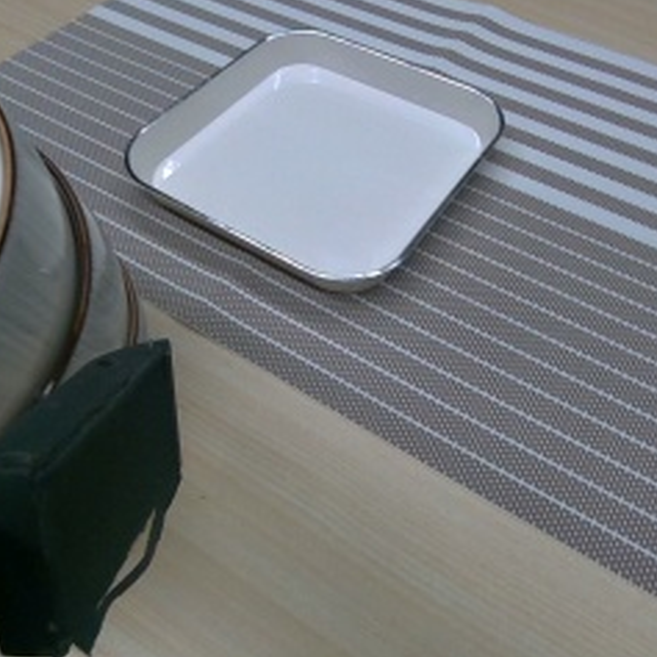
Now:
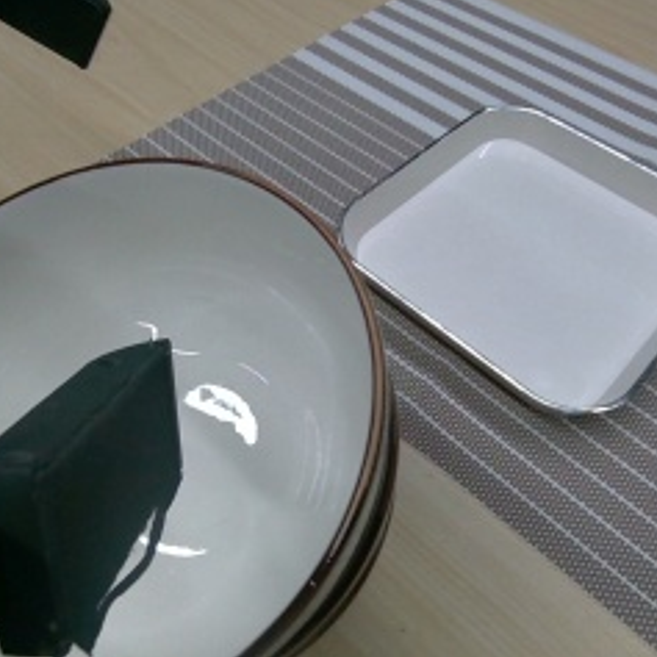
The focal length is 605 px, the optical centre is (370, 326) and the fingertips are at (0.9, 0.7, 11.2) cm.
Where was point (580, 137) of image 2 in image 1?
[360, 50]
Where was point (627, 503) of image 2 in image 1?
[412, 355]
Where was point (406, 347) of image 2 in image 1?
[204, 257]
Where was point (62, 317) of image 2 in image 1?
out of view
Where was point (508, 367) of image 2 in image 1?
[296, 257]
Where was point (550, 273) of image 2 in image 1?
[338, 173]
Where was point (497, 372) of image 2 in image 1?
[286, 262]
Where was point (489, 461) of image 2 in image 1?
[283, 341]
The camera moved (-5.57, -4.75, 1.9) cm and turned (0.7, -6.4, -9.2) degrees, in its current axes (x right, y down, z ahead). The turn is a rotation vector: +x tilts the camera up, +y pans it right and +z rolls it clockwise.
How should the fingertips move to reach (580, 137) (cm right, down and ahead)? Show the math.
Match in image 1: (360, 50)
Lens distortion: small
Corrected for the turn = (360, 50) rotated by (-0.7, 6.4, 9.2) degrees = (471, 64)
Parallax in x = 471 − 580 = -109 px
Pixels from centre = 471 − 370 = 101 px
Depth = (focal length × move right − pixels from centre × move ahead) ÷ parallax = (605 × (-5.57) − 101 × 1.9) ÷ (-109) = (-3369.85 − 191.9) ÷ (-109) = -3561.75 ÷ (-109) = 32.7 cm
Right of the camera = (x − centre x) × depth ÷ focal length = (580 − 370) × 32.7 ÷ 605 = 11.4 cm
Down from the camera = (y − centre y) × depth ÷ focal length = (137 − 326) × 32.7 ÷ 605 = -10.2 cm
Offset = (right, down, depth) − fingertips = (11.4, -10.2, 32.7) − (0.9, 0.7, 11.2) = (10.5, -10.9, 21.5) cm
Is that point where the fingertips would close? no
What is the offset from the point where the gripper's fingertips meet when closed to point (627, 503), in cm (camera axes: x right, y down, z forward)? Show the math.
Match in image 1: (412, 355)
Lens distortion: small
Corrected for the turn = (412, 355) rotated by (-0.7, 6.4, 9.2) degrees = (475, 375)
Parallax in x = 475 − 627 = -152 px
Pixels from centre = 475 − 370 = 105 px
Depth = (focal length × move right − pixels from centre × move ahead) ÷ parallax = (605 × (-5.57) − 105 × 1.9) ÷ (-152) = (-3369.85 − 199.5) ÷ (-152) = -3569.35 ÷ (-152) = 23.5 cm
Right of the camera = (x − centre x) × depth ÷ focal length = (627 − 370) × 23.5 ÷ 605 = 10.0 cm
Down from the camera = (y − centre y) × depth ÷ focal length = (503 − 326) × 23.5 ÷ 605 = 6.9 cm
Offset = (right, down, depth) − fingertips = (10.0, 6.9, 23.5) − (0.9, 0.7, 11.2) = (9.1, 6.2, 12.3) cm
Is that point where the fingertips would close? no
